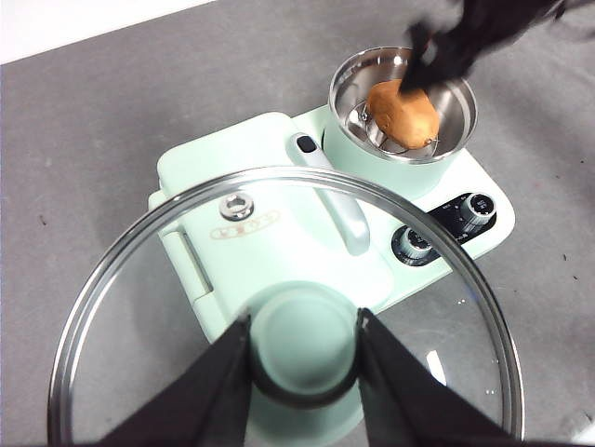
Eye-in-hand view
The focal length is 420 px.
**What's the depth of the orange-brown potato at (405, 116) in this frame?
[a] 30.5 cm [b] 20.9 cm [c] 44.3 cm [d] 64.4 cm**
c

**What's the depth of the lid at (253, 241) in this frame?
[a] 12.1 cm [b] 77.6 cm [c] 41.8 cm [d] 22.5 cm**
c

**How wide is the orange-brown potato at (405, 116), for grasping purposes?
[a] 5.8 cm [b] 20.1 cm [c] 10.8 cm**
a

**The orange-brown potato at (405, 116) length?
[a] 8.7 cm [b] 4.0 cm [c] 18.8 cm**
a

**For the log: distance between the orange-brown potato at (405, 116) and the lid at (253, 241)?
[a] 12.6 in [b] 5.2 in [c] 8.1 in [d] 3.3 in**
c

